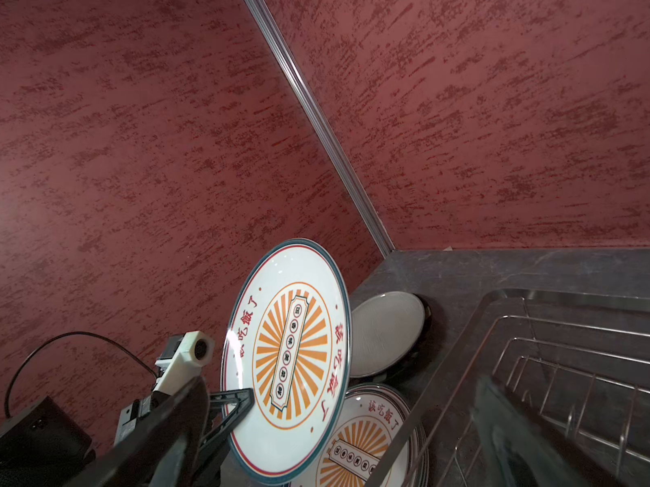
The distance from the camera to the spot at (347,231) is 85.6 centimetres.
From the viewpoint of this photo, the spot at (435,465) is 31.6 centimetres away.
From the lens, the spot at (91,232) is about 57.4 centimetres away.
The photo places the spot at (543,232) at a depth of 50.3 centimetres.
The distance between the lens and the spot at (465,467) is 29.6 centimetres.
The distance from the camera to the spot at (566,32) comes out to 33.3 centimetres.
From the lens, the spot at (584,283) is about 38.9 centimetres away.
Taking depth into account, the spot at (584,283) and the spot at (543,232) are 14.1 centimetres apart.
